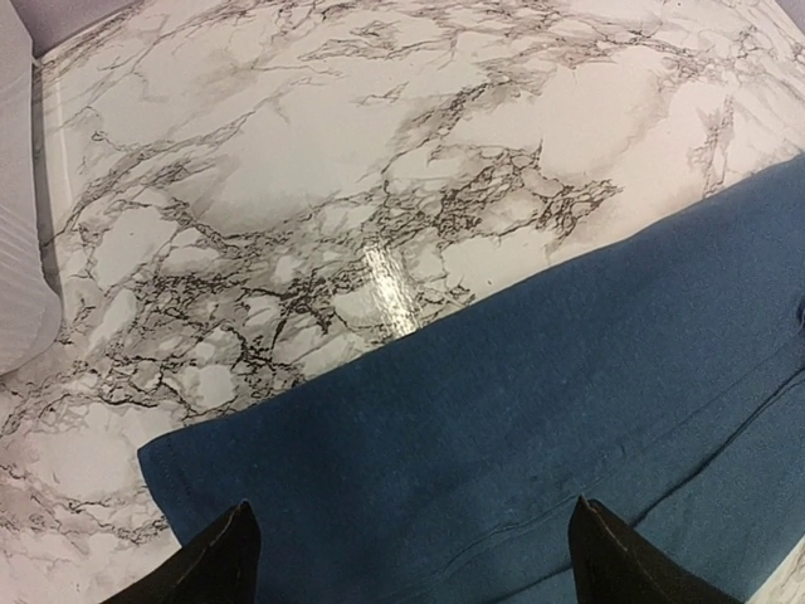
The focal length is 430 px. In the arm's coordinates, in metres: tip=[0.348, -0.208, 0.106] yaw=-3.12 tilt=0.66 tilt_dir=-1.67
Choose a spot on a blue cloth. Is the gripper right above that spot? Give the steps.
Blue cloth: at (630, 378)
Where the gripper would land: (396, 474)
Offset right in the picture ≈ 0.124 m
Offset up in the picture ≈ 0.039 m
Picture right, in the arm's axes = (cos(yaw), sin(yaw)) = (cos(-3.12), sin(-3.12)) = (-1.000, -0.022)
Picture up, in the arm's axes = (-sin(yaw), cos(yaw)) = (0.022, -1.000)
Move = offset right × picture right + offset up × picture up = 0.124 × (-1.000, -0.022) + 0.039 × (0.022, -1.000) = (-0.123, -0.042) m
Target = tip + move = (0.348, -0.208) + (-0.123, -0.042) = (0.225, -0.250) m
Distance to move = √((-0.123)² + (-0.042)²) = 0.130 m
Lined up (within 0.02 m)? 0.130 ≥ 0.02, so no
